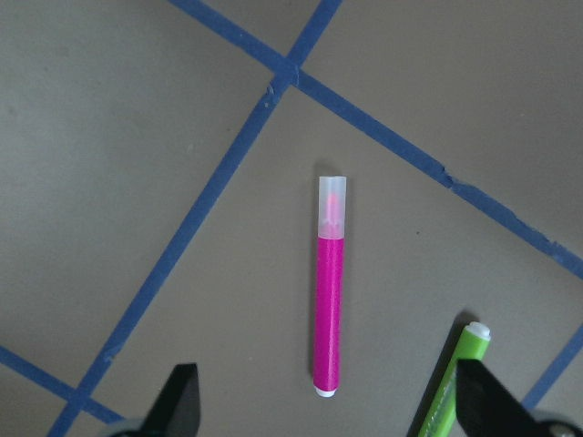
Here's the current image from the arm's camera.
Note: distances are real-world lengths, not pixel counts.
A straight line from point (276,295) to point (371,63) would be 14.6 cm long.
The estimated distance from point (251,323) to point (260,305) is 1.3 cm.
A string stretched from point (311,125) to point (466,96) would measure 9.0 cm.
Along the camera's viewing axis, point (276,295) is 25.9 cm out.
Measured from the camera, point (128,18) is 23.5 cm away.
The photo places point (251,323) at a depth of 26.1 cm.
